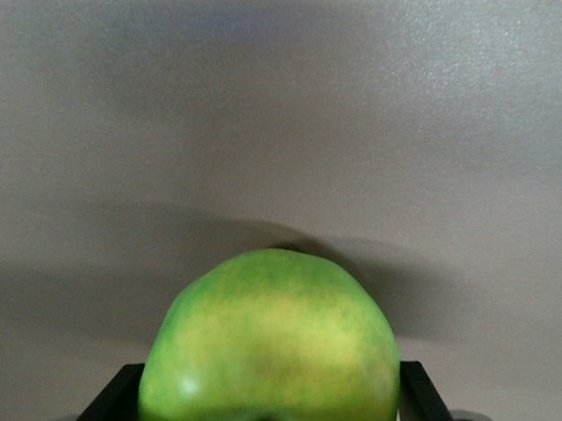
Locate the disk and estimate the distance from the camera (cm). I can't see the disk here.
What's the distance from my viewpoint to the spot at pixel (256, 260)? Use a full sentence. The camera is separated from the spot at pixel (256, 260) by 13.2cm.
